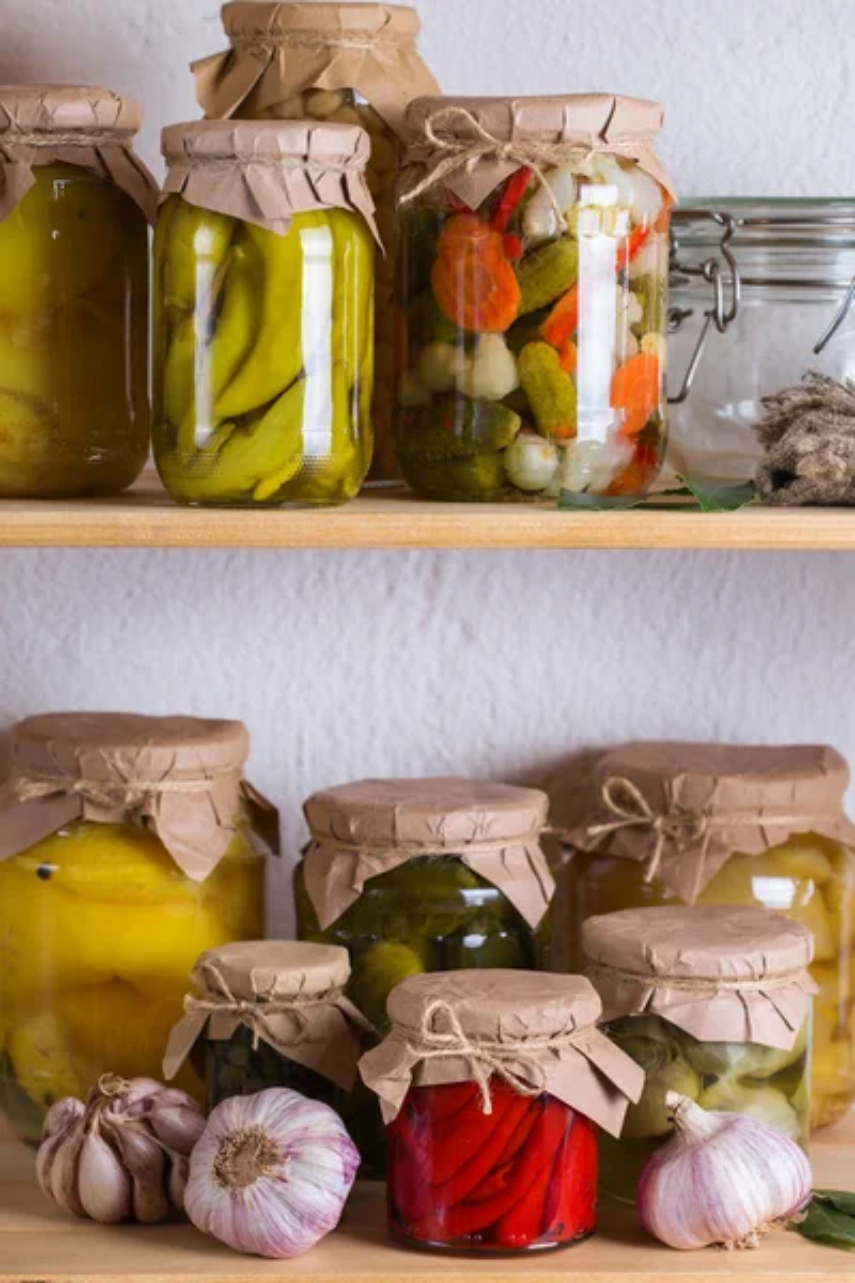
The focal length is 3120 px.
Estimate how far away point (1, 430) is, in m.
1.102
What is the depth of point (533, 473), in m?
1.100
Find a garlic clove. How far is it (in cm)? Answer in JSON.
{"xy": [103, 1181], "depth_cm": 109.4}
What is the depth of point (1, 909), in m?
1.182
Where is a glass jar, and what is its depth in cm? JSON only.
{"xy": [531, 302], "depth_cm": 108.5}
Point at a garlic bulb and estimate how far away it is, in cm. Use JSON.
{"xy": [270, 1175], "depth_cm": 106.2}
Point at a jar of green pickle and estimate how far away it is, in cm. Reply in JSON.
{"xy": [266, 313], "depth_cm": 106.4}
